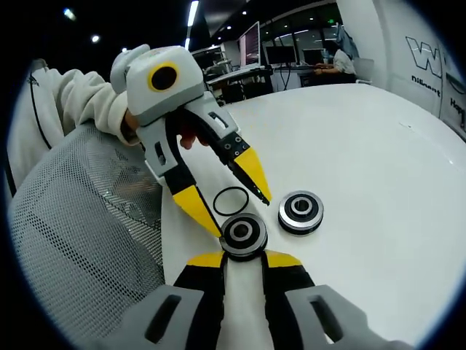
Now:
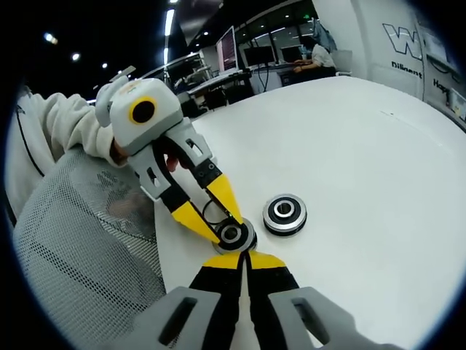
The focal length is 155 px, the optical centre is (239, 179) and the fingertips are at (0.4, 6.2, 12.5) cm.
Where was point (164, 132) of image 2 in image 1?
[183, 104]
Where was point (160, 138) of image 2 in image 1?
[177, 111]
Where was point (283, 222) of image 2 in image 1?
[299, 220]
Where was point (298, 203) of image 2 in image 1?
[316, 201]
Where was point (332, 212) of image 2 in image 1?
[348, 214]
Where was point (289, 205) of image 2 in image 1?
[307, 203]
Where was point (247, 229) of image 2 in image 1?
[259, 227]
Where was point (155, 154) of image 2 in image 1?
[167, 129]
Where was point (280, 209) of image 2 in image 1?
[297, 206]
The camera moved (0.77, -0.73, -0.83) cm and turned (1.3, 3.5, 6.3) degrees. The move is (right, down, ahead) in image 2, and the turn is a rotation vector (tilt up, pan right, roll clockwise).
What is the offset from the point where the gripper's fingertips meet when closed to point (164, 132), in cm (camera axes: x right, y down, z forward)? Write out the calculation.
In image 1: (183, 104)
Lens distortion: too large to triangulate
Estimated depth ≈ 14.0 cm
Right of the camera ≈ -7.6 cm
Down from the camera ≈ -4.8 cm
Offset = (right, down, depth) - fingertips = (-7.6, -4.8, 14.0) - (0.4, 6.2, 12.5) = (-8.0, -11.0, 1.5) cm
Between the fingers? no
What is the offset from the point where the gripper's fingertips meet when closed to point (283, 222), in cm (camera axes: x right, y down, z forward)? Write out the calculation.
In image 1: (299, 220)
Lens distortion: too large to triangulate
Estimated depth ≈ 13.1 cm
Right of the camera ≈ 4.0 cm
Down from the camera ≈ 3.9 cm
Offset = (right, down, depth) - fingertips = (4.0, 3.9, 13.1) - (0.4, 6.2, 12.5) = (3.6, -2.3, 0.6) cm
Between the fingers? no
